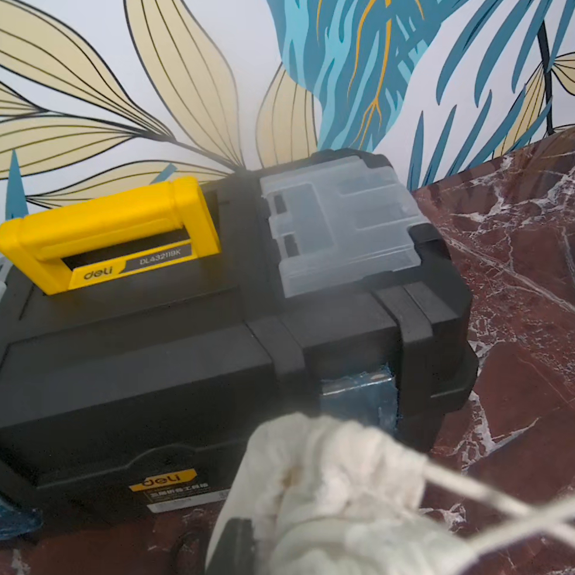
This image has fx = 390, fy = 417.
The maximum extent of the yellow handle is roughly 12.3 cm.
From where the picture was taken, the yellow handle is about 23.0 cm away.
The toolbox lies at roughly 22.3 cm from the camera.
